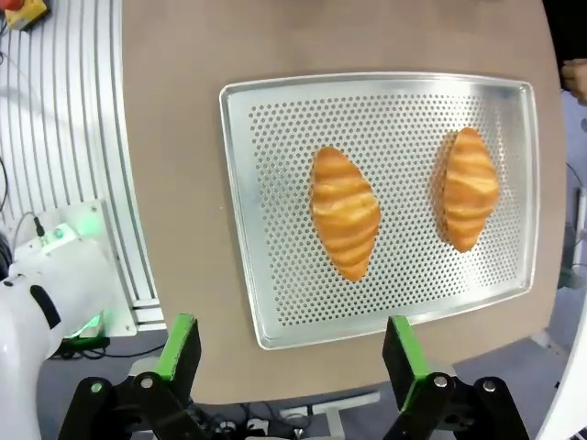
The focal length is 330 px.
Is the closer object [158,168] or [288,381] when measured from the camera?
[158,168]

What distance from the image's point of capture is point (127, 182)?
1.549 ft

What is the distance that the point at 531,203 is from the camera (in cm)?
38.4

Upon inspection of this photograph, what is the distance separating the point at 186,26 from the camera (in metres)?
0.307

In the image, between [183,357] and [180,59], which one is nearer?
[183,357]

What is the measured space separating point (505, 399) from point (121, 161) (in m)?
0.533

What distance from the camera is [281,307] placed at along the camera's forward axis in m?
0.386

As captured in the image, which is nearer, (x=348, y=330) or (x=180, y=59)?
(x=180, y=59)

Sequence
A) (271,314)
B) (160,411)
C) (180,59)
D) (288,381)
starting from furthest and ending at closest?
1. (288,381)
2. (271,314)
3. (180,59)
4. (160,411)

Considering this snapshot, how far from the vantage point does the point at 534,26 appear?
33.0cm

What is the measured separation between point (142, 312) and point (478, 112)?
594mm

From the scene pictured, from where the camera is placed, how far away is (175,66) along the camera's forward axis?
0.317 meters

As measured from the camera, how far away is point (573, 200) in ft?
4.545

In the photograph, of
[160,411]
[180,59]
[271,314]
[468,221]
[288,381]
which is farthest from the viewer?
[288,381]

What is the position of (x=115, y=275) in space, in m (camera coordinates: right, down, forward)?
(-0.295, 0.080, 0.488)

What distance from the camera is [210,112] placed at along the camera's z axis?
1.092 feet

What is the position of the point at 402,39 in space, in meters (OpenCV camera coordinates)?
(0.125, -0.217, 0.329)

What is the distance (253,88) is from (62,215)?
15.43 inches

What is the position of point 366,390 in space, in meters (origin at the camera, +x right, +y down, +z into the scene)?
(0.366, 0.836, 1.526)

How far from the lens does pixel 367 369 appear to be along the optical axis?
0.420 m

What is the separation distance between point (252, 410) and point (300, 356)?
136.2 centimetres

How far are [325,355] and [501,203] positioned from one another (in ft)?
1.011

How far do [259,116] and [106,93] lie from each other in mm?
292
